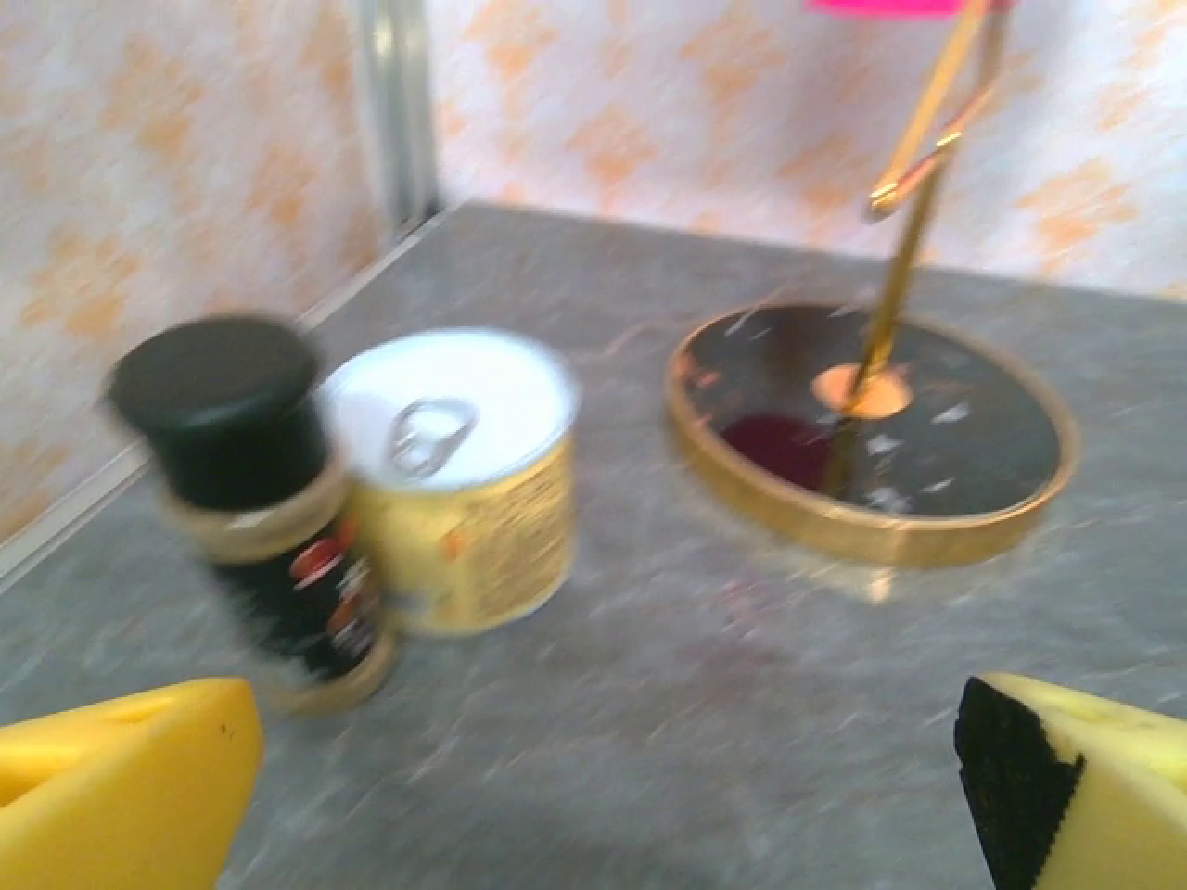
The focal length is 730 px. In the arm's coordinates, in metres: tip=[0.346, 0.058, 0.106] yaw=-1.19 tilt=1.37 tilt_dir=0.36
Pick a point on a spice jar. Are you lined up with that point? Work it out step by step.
Spice jar: pixel (251, 501)
Going straight down, the gripper lands: below the image
Gap right in the image ≈ -0.068 m
Gap up in the image ≈ 0.056 m
Image right, in the arm's axes = (cos(yaw), sin(yaw)) = (cos(-1.19), sin(-1.19)) = (0.372, -0.928)
Image up, in the arm's axes = (-sin(yaw), cos(yaw)) = (0.928, 0.372)
Move = gap right · image right + gap up · image up = -0.068 · (0.372, -0.928) + 0.056 · (0.928, 0.372) = (0.027, 0.084) m
New position = tip + move = (0.346, 0.058) + (0.027, 0.084) = (0.373, 0.142) m
Distance to move = √(0.027² + 0.084²) = 0.088 m
Lined up (within 0.02 m)? 0.088 ≥ 0.02, so no
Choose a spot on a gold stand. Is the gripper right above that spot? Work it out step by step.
Gold stand: pixel (872, 418)
Going straight down, the gripper lands: below the image
Gap right in the image ≈ 0.111 m
Gap up in the image ≈ 0.176 m
Image right, in the arm's axes = (cos(yaw), sin(yaw)) = (cos(-1.19), sin(-1.19)) = (0.372, -0.928)
Image up, in the arm's axes = (-sin(yaw), cos(yaw)) = (0.928, 0.372)
Move = gap right · image right + gap up · image up = 0.111 · (0.372, -0.928) + 0.176 · (0.928, 0.372) = (0.205, -0.038) m
New position = tip + move = (0.346, 0.058) + (0.205, -0.038) = (0.551, 0.020) m
Distance to move = √(0.205² + (-0.038)²) = 0.208 m
Lined up (within 0.02 m)? 0.208 ≥ 0.02, so no
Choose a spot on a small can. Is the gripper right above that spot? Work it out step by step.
Small can: pixel (473, 473)
Going straight down, the gripper lands: below the image
Gap right in the image ≈ -0.029 m
Gap up in the image ≈ 0.091 m
Image right, in the arm's axes = (cos(yaw), sin(yaw)) = (cos(-1.19), sin(-1.19)) = (0.372, -0.928)
Image up, in the arm's axes = (-sin(yaw), cos(yaw)) = (0.928, 0.372)
Move = gap right · image right + gap up · image up = -0.029 · (0.372, -0.928) + 0.091 · (0.928, 0.372) = (0.074, 0.061) m
New position = tip + move = (0.346, 0.058) + (0.074, 0.061) = (0.420, 0.119) m
Distance to move = √(0.074² + 0.061²) = 0.096 m
Lined up (within 0.02 m)? 0.096 ≥ 0.02, so no
